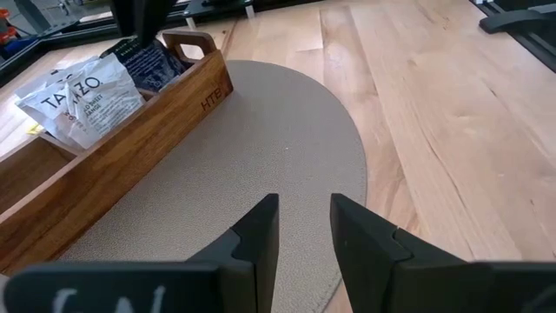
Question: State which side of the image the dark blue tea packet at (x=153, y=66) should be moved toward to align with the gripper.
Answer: Right

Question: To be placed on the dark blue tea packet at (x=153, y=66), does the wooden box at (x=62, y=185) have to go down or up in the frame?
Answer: Up

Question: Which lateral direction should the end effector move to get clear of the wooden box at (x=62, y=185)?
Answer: Right

